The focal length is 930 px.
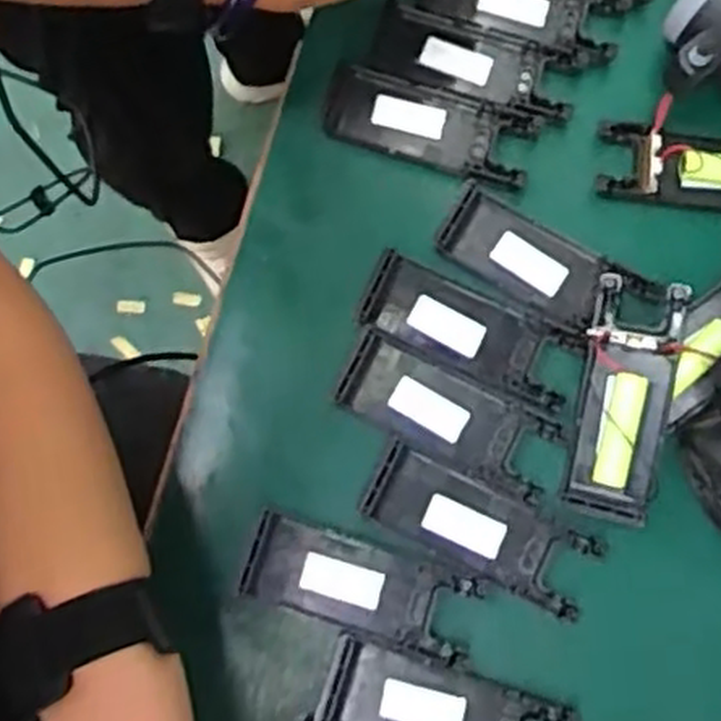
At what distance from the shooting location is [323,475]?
0.416 meters

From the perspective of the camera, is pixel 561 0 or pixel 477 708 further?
pixel 561 0

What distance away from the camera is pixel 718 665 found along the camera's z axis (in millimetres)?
401

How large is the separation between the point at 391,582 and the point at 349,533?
0.091ft

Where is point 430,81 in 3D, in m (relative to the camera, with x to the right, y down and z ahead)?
(0.035, -0.139, 0.457)

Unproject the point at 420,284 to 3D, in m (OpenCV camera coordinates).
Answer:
(0.028, -0.036, 0.434)

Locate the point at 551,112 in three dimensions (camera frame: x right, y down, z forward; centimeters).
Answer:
(9.3, -12.1, 44.7)

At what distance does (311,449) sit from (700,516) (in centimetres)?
17.5

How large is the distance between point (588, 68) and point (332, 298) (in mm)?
179

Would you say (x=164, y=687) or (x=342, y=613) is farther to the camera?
(x=342, y=613)

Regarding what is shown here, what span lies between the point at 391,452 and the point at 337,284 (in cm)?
8.2

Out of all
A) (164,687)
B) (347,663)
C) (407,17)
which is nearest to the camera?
(164,687)

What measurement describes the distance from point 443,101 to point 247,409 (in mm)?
180

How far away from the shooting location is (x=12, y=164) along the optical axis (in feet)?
4.267

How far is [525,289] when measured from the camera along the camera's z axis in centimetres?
43.6

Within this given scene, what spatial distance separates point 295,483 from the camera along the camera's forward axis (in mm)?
414

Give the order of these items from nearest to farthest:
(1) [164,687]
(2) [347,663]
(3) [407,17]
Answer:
(1) [164,687] → (2) [347,663] → (3) [407,17]

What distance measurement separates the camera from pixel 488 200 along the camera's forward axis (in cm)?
44.2

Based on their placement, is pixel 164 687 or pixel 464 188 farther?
pixel 464 188

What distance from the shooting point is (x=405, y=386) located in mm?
427

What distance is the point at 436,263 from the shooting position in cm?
43.6

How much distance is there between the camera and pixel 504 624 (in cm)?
41.1

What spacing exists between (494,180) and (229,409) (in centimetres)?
16.6
